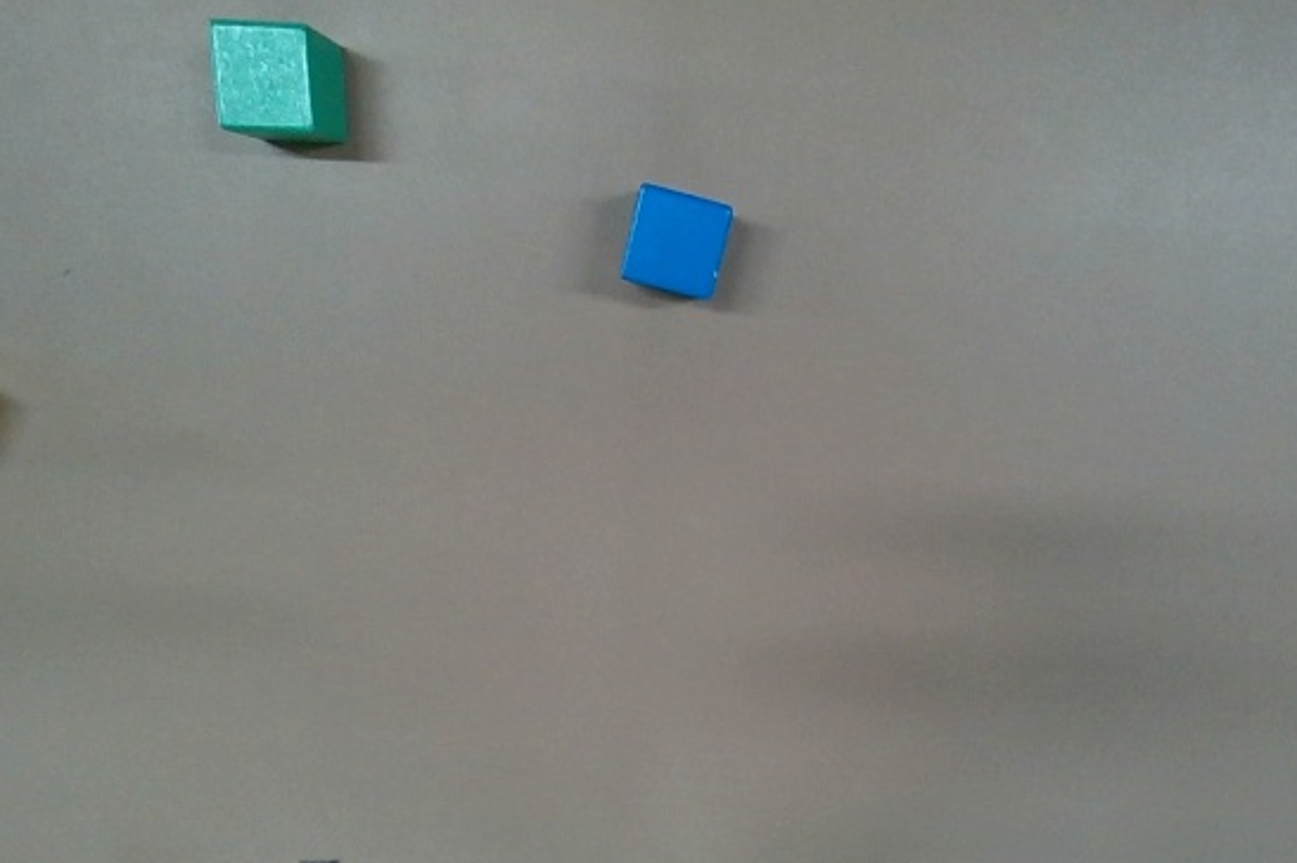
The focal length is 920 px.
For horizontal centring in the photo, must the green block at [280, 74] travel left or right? right
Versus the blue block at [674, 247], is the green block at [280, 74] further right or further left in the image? left
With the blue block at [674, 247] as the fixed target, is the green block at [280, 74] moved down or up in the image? down
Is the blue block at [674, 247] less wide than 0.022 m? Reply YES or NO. NO
